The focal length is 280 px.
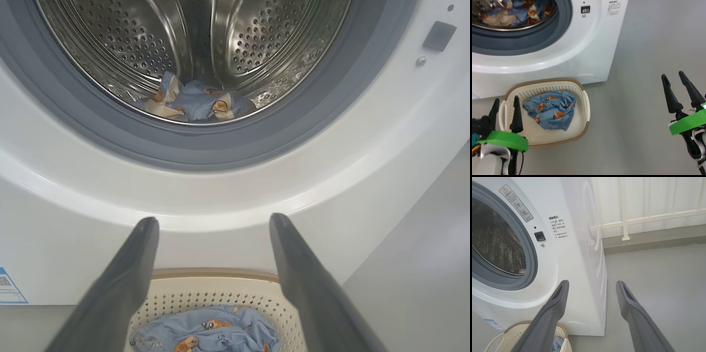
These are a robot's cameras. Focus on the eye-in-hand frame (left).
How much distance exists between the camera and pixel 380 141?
0.30m

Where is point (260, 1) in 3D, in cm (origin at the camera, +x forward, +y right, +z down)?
(53.3, 4.8, -32.5)

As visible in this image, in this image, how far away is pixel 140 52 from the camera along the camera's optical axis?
561mm

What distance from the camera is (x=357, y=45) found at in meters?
0.26

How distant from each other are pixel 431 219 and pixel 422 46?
0.74 m

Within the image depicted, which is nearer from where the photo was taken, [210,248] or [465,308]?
[210,248]

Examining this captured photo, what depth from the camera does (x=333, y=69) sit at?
282 mm

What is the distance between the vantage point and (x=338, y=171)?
1.066 ft

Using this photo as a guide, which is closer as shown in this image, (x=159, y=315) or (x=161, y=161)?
(x=161, y=161)

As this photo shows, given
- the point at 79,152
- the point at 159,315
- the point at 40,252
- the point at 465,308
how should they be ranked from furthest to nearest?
the point at 465,308, the point at 159,315, the point at 40,252, the point at 79,152

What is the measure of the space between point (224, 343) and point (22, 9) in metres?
0.42

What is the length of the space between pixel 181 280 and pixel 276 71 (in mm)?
454

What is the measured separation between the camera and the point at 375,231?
0.39 meters

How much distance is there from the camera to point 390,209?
1.194 feet

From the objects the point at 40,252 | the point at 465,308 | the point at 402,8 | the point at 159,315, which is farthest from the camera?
the point at 465,308

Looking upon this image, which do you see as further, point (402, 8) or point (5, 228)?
point (5, 228)

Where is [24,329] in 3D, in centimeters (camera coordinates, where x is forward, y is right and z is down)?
(40.5, -33.6, 24.5)

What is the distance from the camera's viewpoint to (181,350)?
0.36 metres

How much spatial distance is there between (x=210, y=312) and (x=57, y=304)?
241mm

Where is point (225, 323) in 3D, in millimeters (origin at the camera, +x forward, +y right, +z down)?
(390, -14, 214)

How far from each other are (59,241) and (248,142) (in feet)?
0.81

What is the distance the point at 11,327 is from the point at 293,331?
1.448ft

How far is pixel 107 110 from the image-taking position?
0.28m
